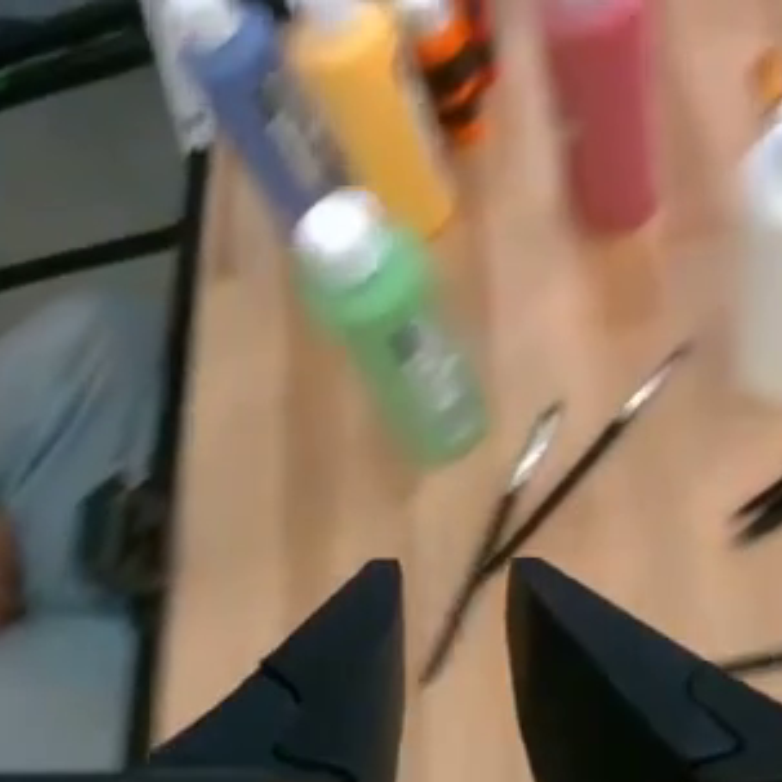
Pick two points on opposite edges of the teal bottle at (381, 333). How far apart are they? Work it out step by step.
Real size ~ 4.1 cm
Edge pixels: (352, 353), (435, 297)
Size in pixels = sqrt((435 - 352)**2 + (353 - 297)**2) = 100 px
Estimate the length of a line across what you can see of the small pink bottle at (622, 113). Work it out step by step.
Real size ~ 4.6 cm
Edge pixels: (562, 118), (657, 111)
Size in pixels = sqrt((657 - 562)**2 + (118 - 111)**2) = 95 px
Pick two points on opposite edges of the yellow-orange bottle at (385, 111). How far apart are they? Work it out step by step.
Real size ~ 5.1 cm
Edge pixels: (330, 131), (423, 98)
Size in pixels = sqrt((423 - 330)**2 + (131 - 98)**2) = 99 px
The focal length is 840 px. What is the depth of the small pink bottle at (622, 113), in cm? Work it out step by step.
Depth = focal length * real size / size in pixels = 840 * 4.6 / 95 = 40.7 cm
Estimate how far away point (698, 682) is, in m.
0.07
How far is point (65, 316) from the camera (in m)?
0.70
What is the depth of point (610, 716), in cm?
7.2
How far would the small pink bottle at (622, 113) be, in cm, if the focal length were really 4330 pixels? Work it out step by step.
Depth = focal length * real size / size in pixels = 4330 * 4.6 / 95 = 209.7 cm
